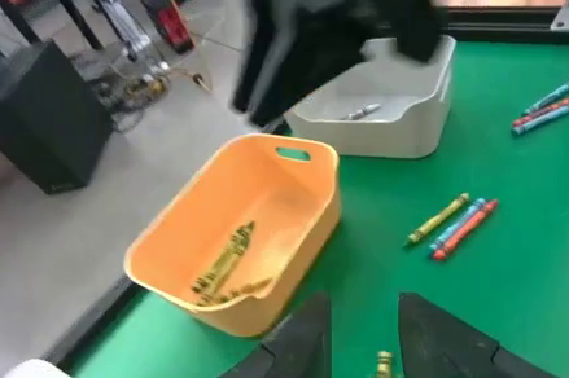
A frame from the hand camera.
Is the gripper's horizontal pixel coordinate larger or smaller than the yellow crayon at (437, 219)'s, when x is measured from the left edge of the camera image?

smaller

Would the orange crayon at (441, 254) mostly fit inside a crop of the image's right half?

yes

